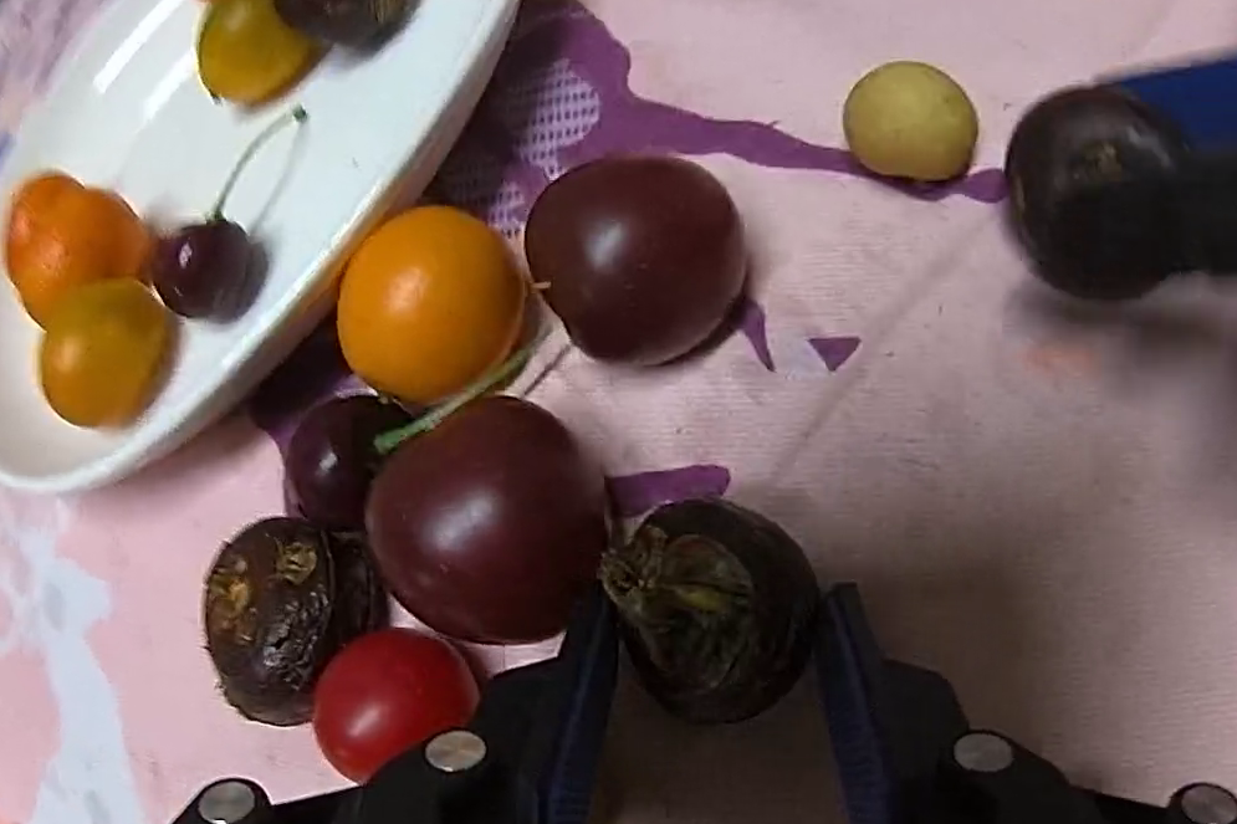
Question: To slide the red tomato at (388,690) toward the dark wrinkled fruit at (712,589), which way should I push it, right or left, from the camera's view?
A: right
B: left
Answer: A

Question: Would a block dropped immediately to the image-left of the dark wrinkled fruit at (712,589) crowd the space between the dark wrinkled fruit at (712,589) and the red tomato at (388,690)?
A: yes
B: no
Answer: A

